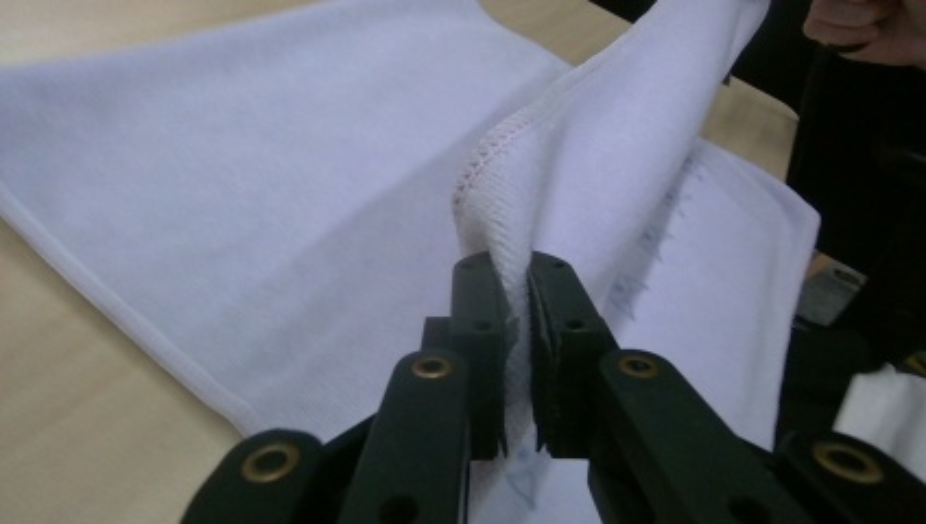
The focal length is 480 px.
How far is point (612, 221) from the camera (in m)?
0.16
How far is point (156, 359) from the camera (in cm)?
16.5
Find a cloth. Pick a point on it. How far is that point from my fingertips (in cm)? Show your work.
Where the fingertips would meet: at (503, 293), depth ≈ 11.4 cm
Cloth: at (232, 160), depth ≈ 23.3 cm
Ahead = object depth - fingertip depth = 23.3 - 11.4 = 11.9 cm
Right of the fingertips ≈ -12.3 cm
Down from the fingertips ≈ -5.8 cm
Straight-line distance = √(ahead² + right² + down²) = √(11.9² + (-12.3)² + (-5.8)²) = 18.1 cm
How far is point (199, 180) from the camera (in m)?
0.22
